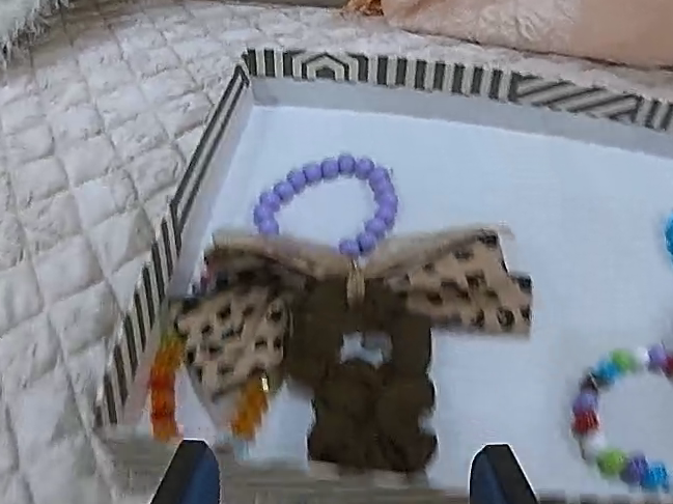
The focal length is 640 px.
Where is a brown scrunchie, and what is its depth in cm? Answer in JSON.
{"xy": [369, 410], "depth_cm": 21.2}
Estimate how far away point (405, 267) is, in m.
0.24
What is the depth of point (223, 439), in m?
0.23
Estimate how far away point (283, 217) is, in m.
0.29
